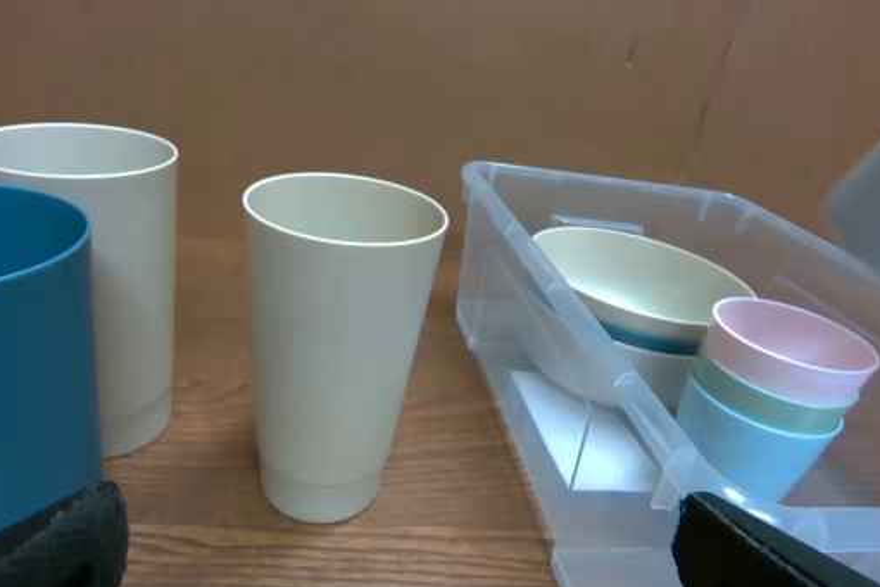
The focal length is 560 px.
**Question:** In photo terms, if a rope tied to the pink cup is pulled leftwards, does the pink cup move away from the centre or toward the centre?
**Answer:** toward the centre

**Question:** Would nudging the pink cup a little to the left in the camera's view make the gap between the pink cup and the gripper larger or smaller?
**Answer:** smaller

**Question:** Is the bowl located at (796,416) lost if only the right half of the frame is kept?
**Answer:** no

